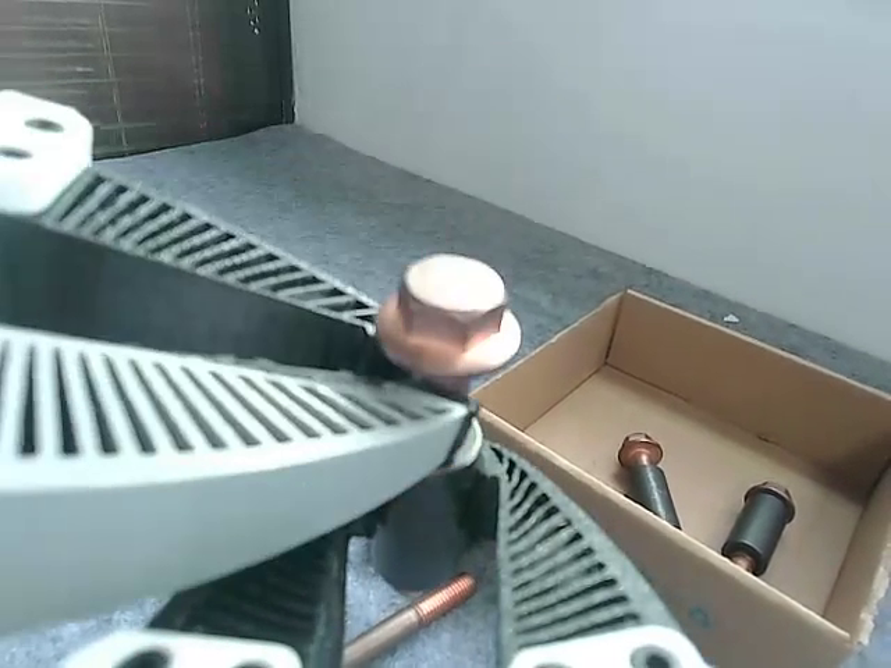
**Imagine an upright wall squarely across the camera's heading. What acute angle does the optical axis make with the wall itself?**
57°

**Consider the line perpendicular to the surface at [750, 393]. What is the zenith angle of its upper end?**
87°

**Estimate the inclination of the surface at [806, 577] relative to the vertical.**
89°

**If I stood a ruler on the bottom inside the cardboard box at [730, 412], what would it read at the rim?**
52 millimetres

